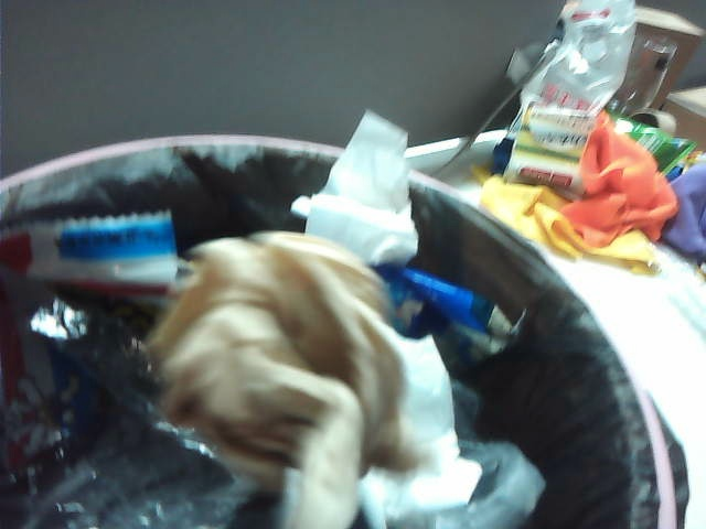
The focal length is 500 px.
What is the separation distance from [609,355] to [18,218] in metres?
0.217

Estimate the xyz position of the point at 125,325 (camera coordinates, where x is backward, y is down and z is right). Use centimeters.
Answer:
(-15.7, 1.9, -7.4)

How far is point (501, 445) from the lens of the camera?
18.0cm

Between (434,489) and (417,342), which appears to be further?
(417,342)

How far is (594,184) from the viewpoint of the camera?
26.92 inches

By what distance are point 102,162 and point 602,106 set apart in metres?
0.691

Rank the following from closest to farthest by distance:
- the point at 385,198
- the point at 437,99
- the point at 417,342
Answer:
the point at 417,342, the point at 385,198, the point at 437,99

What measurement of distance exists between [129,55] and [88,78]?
41 mm

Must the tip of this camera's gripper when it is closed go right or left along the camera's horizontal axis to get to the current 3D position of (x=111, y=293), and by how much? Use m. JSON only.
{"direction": "left", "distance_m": 0.066}

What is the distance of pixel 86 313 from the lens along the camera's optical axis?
0.157 metres

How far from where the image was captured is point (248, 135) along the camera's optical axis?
1.910 ft

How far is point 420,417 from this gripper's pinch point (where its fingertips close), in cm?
8.9

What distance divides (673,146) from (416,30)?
0.421 meters

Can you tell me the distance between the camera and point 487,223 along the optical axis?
235 mm

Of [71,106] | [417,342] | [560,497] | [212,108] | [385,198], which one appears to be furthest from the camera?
[212,108]

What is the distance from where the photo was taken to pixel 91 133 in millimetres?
476

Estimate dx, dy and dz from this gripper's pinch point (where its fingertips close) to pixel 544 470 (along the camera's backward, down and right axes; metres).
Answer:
(-0.074, 0.031, 0.070)

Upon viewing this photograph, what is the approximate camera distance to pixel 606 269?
0.676 m

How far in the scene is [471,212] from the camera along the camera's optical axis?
240mm

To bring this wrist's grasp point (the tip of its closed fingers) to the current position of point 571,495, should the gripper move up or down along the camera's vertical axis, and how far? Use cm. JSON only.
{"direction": "down", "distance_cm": 3.3}

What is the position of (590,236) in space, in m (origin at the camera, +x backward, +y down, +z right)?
(-0.687, -0.040, 0.312)

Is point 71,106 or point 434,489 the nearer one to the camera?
point 434,489

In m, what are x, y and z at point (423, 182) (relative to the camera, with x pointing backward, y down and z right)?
(-0.250, -0.042, 0.030)

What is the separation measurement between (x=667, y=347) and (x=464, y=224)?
473 mm

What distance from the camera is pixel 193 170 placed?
0.740 feet

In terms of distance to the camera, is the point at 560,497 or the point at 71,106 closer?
the point at 560,497
